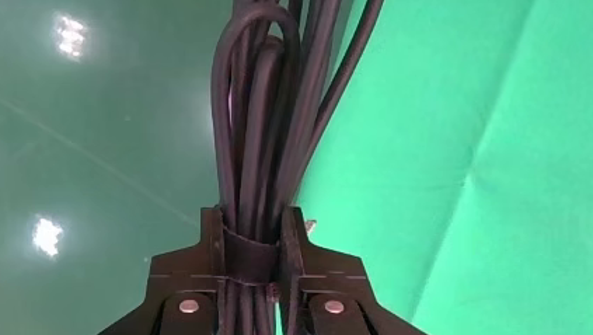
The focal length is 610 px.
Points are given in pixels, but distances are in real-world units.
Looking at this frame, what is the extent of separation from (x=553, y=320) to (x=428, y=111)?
15.3 cm

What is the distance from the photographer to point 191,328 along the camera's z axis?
0.113 metres

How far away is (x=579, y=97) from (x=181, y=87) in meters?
0.295

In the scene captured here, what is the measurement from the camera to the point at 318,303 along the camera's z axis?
0.123m

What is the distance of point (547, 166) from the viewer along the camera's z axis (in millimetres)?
381

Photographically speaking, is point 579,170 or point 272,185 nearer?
point 272,185

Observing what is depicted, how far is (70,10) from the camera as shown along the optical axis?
22.79 inches

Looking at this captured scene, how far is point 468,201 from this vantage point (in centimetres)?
40.8

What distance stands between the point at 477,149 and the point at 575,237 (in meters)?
0.077

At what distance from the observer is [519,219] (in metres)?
0.395

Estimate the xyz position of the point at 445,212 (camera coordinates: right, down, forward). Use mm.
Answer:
(97, 30, 418)

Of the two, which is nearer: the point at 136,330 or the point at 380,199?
the point at 136,330

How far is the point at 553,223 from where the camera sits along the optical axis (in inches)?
15.22

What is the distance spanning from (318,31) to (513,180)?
0.275 m

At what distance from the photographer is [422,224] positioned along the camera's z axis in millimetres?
428

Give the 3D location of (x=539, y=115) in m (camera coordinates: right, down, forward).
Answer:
(0.139, -0.029, 0.378)

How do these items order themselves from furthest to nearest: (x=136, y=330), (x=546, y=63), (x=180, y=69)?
(x=180, y=69), (x=546, y=63), (x=136, y=330)
